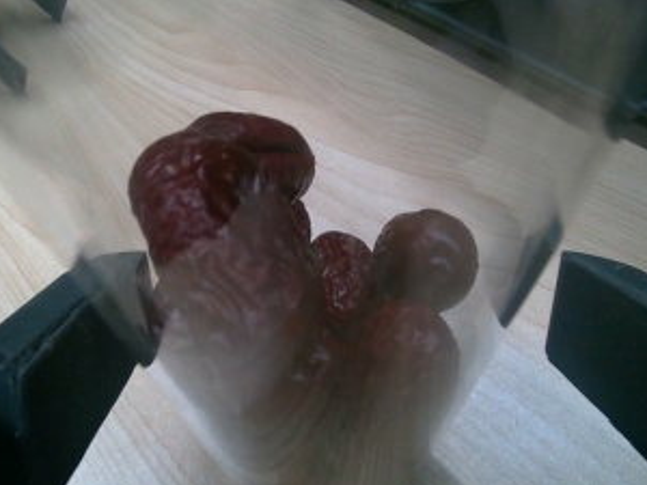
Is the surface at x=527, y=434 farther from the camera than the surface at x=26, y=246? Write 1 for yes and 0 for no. 0
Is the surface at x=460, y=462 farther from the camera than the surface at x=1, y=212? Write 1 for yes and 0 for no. 0
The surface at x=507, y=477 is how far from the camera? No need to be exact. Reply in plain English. I'd say 12 cm.
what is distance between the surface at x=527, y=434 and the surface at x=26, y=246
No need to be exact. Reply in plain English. They're about 17 cm apart.
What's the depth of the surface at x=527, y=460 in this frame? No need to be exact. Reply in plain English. That's 12 cm.
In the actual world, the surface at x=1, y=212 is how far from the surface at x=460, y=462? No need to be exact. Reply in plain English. roughly 18 cm
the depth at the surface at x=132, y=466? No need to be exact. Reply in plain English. Looks like 12 cm.
